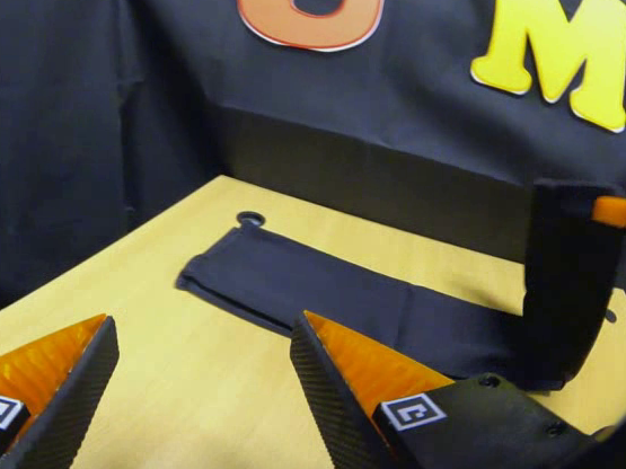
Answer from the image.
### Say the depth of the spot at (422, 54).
0.508 metres

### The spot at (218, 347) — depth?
0.374 metres

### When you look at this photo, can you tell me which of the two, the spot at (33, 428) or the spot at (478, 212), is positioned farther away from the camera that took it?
The spot at (478, 212)

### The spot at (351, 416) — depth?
0.090 metres

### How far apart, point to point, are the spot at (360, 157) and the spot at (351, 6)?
0.299 metres

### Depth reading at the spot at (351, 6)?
0.492 metres

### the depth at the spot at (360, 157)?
0.624 metres

